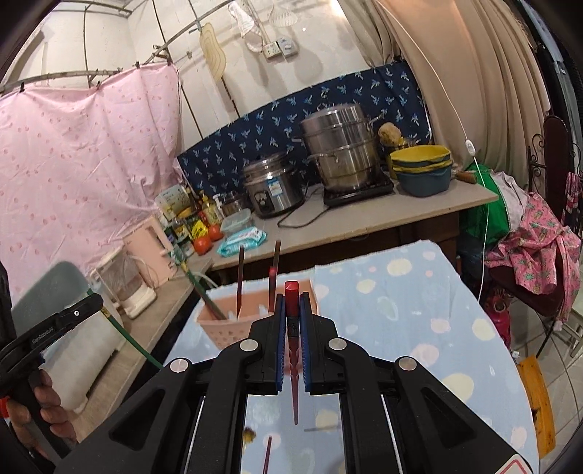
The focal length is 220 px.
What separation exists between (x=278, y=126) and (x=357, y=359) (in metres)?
1.197

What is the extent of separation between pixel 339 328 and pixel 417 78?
1.096 m

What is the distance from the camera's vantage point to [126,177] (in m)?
0.877

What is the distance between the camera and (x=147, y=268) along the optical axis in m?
0.727

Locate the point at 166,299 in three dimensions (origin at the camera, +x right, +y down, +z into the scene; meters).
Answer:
(-0.420, 0.179, 0.652)

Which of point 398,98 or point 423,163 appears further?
point 398,98

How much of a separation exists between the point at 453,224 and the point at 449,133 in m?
0.490

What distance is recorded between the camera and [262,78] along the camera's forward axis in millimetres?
1024

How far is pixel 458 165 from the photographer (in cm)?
85.0

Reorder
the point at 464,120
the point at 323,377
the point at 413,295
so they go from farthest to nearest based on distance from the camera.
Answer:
the point at 464,120, the point at 413,295, the point at 323,377

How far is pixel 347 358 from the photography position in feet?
0.225

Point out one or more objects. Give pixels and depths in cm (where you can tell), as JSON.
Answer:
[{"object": "pink slotted utensil basket", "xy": [222, 328], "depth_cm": 30.9}, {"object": "red chopstick", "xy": [292, 339]}]

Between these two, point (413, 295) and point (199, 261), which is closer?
point (413, 295)

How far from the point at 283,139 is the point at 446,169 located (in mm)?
814

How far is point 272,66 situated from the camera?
0.980m

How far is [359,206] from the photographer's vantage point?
79.8cm

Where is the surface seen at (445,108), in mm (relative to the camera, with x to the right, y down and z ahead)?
(710, -640, 729)

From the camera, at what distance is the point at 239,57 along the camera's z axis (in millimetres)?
961
